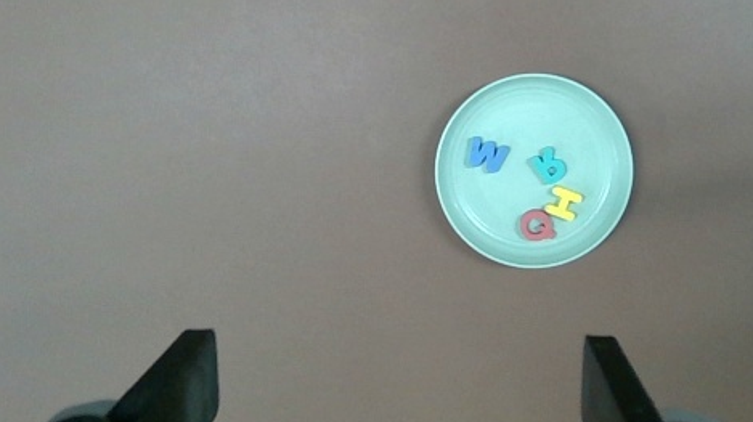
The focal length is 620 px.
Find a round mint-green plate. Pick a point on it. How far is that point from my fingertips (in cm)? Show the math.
Where the fingertips would meet: at (401, 367), depth: about 16.4 cm
Round mint-green plate: at (525, 113), depth: about 64.6 cm
Ahead = object depth - fingertip depth = 64.6 - 16.4 = 48.2 cm
Right of the fingertips: about 9.9 cm
Down from the fingertips: about -8.2 cm
Total distance = sqrt(ahead^2 + right^2 + down^2) = sqrt(48.2^2 + 9.9^2 + (-8.2)^2) = 49.9 cm
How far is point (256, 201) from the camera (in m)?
0.68
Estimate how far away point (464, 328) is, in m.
0.67
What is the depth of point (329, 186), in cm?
67.0
